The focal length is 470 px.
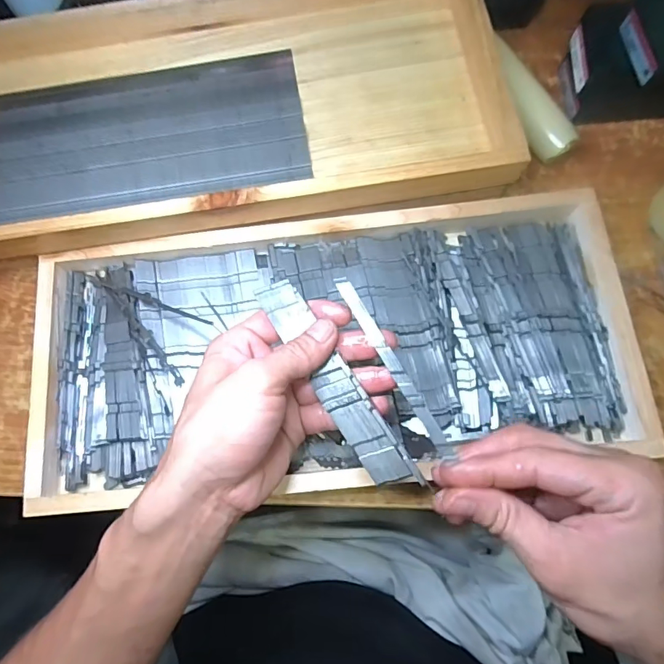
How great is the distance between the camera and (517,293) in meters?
0.366

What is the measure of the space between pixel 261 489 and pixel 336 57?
347 millimetres

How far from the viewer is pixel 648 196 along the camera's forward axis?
1.330ft

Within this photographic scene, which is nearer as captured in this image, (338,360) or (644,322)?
(338,360)

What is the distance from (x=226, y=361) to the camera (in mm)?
264

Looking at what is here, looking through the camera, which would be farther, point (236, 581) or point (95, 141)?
point (236, 581)

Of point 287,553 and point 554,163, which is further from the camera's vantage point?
point 287,553

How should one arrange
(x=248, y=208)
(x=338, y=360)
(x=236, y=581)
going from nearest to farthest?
1. (x=338, y=360)
2. (x=248, y=208)
3. (x=236, y=581)

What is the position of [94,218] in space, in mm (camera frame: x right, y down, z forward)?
(-172, -82, 323)

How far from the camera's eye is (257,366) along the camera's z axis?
243mm

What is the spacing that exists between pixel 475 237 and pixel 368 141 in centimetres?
11.3

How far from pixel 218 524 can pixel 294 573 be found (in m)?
0.284

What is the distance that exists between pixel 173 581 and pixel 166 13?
42.3cm

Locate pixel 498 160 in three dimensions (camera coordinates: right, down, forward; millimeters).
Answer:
(117, -121, 343)

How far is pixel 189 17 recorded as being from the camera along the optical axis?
38.5cm

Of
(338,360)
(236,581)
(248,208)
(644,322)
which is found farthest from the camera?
(236,581)

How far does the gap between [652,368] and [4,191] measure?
20.39 inches

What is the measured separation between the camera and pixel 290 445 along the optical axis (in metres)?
0.285

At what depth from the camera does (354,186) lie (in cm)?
33.9

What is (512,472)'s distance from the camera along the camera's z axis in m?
0.240

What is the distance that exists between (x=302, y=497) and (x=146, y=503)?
12.9 cm

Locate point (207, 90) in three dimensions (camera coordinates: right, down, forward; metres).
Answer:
(-0.105, -0.202, 0.384)

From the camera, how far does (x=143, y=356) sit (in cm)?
33.3
